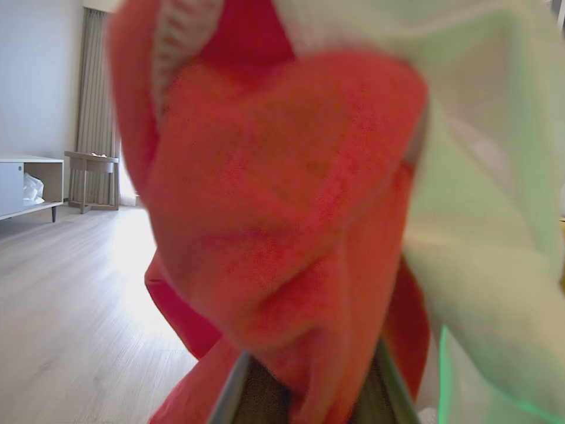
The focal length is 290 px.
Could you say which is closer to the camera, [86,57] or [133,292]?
[133,292]

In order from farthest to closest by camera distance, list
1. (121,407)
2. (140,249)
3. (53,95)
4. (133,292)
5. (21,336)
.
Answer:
(53,95) > (140,249) > (133,292) > (21,336) > (121,407)

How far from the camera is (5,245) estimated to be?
1.783 metres

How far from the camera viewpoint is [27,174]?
6.346ft

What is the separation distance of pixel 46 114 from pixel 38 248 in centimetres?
143.2

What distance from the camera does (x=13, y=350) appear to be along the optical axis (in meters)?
0.942

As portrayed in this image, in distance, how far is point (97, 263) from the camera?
66.63 inches

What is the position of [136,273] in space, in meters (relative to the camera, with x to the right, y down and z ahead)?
(-0.758, 0.324, 1.613)

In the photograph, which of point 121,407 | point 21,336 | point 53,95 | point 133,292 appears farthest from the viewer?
point 53,95

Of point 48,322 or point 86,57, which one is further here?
point 86,57

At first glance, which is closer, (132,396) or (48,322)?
(132,396)

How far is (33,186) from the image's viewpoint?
2.018 m

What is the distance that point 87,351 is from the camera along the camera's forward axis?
3.201ft

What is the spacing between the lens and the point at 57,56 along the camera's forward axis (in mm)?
2660

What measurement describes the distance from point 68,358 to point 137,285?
551 mm

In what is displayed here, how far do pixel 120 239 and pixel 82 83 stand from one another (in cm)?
198.2

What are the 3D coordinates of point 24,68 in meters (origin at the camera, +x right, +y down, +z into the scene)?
(-1.898, -1.058, 2.257)

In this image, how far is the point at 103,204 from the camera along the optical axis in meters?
3.051

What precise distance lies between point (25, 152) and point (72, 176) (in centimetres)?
46.0

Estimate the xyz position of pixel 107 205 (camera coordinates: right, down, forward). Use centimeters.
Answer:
(-172.8, -6.0, 307.2)

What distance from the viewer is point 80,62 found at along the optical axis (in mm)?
3033

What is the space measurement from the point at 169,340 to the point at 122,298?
0.397 metres

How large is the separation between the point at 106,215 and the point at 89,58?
1643 millimetres
